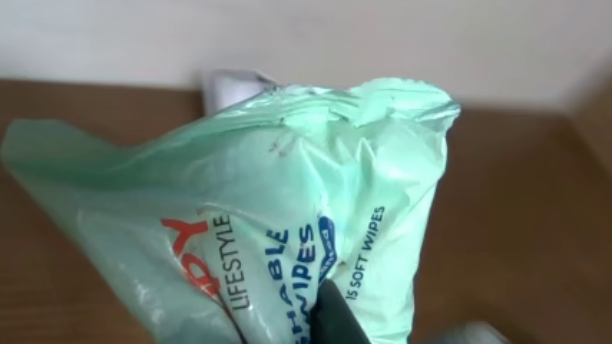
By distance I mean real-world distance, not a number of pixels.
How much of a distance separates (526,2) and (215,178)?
2.534ft

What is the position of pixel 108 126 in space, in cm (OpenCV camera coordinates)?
(-24.0, -5.5, 54.2)

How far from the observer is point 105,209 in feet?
0.26

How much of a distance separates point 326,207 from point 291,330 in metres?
0.02

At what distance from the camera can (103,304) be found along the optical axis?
435 millimetres

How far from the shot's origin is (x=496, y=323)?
2.086 ft

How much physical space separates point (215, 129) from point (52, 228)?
44.2 cm

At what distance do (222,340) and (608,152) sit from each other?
1053 millimetres

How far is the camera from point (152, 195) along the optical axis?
80 millimetres

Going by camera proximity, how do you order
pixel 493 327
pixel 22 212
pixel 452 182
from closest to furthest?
pixel 22 212 < pixel 493 327 < pixel 452 182

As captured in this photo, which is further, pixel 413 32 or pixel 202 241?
pixel 413 32

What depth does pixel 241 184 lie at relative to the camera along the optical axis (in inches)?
3.17

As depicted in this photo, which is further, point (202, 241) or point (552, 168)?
point (552, 168)

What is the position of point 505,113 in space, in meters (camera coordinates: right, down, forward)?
(0.387, -0.116, 0.943)

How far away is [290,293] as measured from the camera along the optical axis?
7.9 cm

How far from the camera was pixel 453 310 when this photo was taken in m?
0.62

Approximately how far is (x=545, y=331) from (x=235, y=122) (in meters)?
0.70

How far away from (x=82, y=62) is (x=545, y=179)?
0.79 metres

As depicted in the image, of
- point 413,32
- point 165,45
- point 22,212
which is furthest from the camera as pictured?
point 413,32

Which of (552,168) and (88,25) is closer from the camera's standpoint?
(88,25)

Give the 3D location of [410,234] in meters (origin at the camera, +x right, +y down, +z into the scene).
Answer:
(0.022, 0.013, 0.102)

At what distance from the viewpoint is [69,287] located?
0.43m

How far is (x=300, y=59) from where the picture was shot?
0.67 meters
